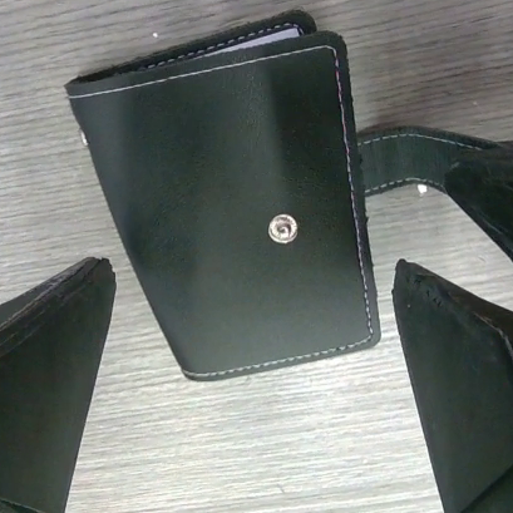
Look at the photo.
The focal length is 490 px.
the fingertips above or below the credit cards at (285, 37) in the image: below
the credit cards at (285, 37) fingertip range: 7 centimetres
